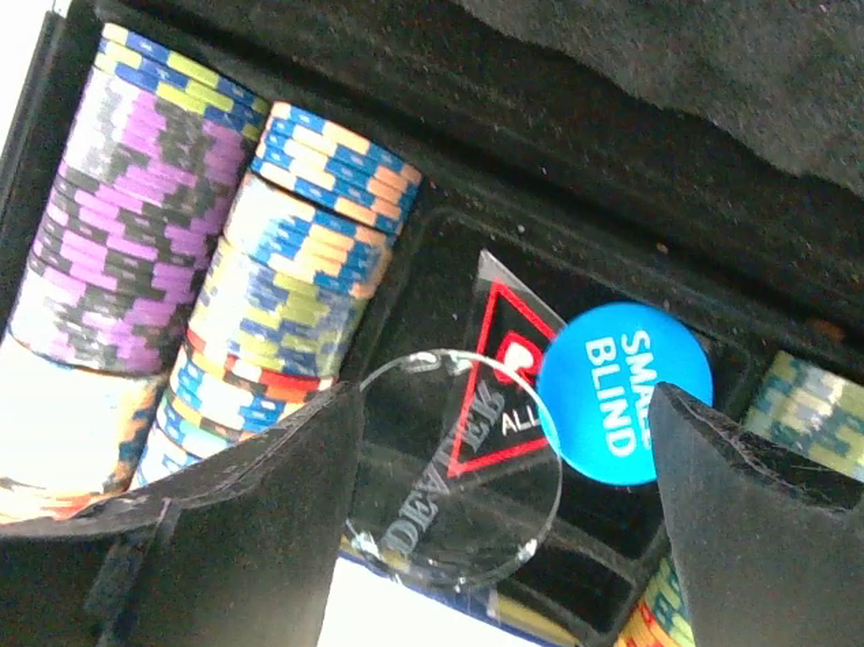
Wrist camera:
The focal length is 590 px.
How much farther forward along the gripper's axis is the red-marked token at column 508, row 375 than the fingertips?
0.8 cm or so.
